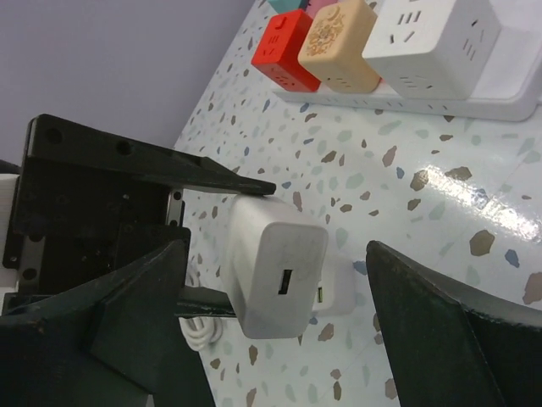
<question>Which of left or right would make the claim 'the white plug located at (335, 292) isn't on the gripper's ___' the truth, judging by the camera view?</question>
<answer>Left</answer>
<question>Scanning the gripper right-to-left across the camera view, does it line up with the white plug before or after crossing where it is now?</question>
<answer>Before</answer>
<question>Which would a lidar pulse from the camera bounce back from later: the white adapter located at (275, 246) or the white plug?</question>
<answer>The white plug</answer>
